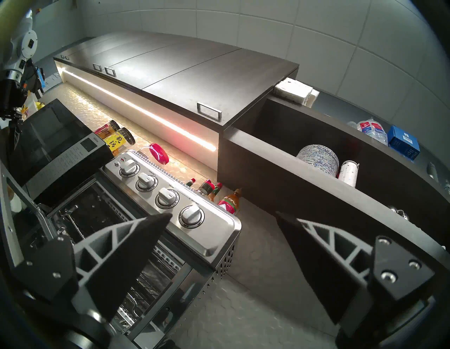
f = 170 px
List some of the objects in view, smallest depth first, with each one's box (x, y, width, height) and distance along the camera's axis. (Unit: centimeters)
white can: [338, 160, 21, 28], 58.3 cm
sauce bottle: [217, 189, 25, 25], 59.0 cm
sauce bottle: [197, 179, 18, 17], 59.0 cm
patterned cylindrical container: [296, 144, 43, 33], 63.9 cm
clear plastic bag: [357, 119, 31, 27], 75.5 cm
pink lid: [149, 143, 20, 22], 79.9 cm
white box: [274, 78, 39, 27], 82.1 cm

